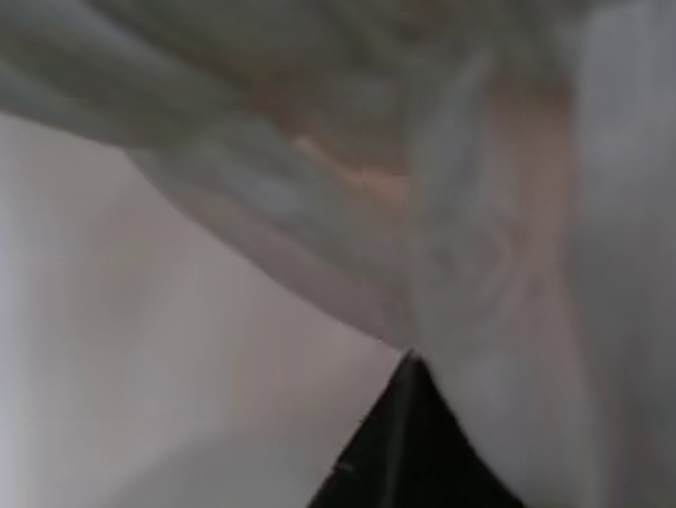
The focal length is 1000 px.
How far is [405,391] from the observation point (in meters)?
0.07

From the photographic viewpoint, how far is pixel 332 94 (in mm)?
68

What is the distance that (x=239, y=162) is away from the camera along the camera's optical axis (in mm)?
74

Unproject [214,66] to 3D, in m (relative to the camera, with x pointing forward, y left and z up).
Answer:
(0.068, 0.008, 0.013)

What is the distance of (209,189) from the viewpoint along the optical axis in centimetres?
7.6

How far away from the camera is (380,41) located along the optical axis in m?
0.06

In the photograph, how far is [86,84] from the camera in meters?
0.07

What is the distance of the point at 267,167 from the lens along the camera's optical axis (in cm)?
7.4

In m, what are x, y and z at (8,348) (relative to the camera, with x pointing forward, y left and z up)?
(0.154, 0.047, -0.014)

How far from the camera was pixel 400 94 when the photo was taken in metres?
0.07

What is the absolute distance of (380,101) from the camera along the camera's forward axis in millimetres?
67

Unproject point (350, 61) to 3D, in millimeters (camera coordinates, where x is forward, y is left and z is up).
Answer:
(66, -1, 13)
